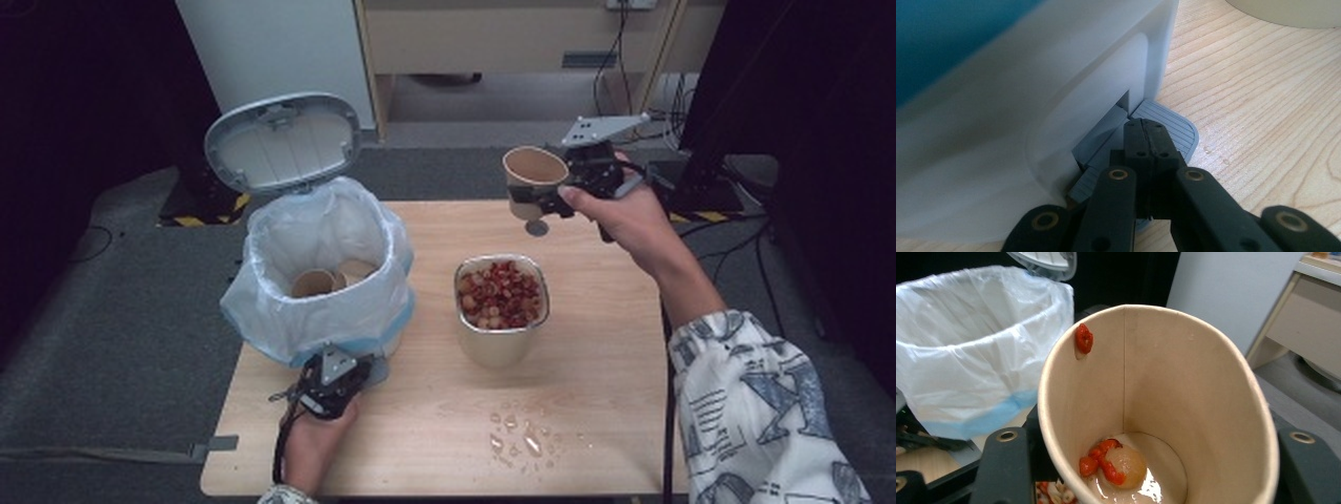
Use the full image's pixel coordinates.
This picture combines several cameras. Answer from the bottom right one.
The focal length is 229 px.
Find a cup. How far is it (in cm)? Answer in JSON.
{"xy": [1158, 394], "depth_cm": 14.0}
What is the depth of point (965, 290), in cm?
34.7
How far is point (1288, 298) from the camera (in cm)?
114.6
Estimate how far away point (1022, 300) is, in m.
0.349
